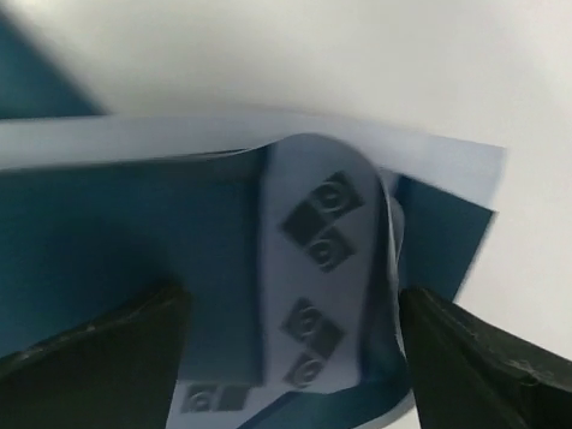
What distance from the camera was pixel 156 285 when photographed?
13.8 cm

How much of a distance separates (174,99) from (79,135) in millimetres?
38

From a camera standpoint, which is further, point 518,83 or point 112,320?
point 518,83

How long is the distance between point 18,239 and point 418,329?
113 millimetres

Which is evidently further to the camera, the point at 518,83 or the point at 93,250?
the point at 518,83

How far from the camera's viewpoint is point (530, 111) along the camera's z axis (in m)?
0.224

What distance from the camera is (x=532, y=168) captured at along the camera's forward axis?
23.7cm

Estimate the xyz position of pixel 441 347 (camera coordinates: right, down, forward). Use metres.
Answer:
(0.036, 0.031, 0.107)

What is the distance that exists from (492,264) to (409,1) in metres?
0.143

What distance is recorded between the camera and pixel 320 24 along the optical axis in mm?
175

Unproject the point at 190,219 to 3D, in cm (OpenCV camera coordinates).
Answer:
(-2.8, 0.2, 14.0)

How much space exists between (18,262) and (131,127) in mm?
52

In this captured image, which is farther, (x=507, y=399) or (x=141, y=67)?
(x=141, y=67)

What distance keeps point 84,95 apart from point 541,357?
148 mm

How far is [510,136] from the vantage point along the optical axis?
0.225m

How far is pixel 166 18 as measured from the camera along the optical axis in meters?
0.157

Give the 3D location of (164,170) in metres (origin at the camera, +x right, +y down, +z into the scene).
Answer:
(-0.035, -0.013, 0.137)

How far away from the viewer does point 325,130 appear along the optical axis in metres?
0.189

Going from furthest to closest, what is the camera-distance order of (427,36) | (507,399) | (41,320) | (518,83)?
(518,83) > (427,36) > (41,320) > (507,399)

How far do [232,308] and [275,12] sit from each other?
0.339 ft

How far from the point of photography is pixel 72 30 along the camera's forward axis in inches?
5.84

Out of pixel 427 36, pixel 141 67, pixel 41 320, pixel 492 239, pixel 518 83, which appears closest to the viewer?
pixel 41 320

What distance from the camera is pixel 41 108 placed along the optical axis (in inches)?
5.51
